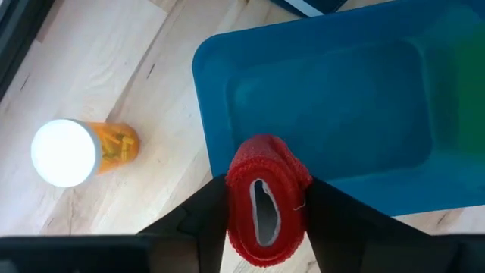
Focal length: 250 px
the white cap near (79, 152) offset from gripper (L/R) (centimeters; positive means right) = -11.7
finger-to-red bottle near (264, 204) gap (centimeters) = 2.2
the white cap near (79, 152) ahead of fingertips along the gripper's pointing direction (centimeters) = 4.9
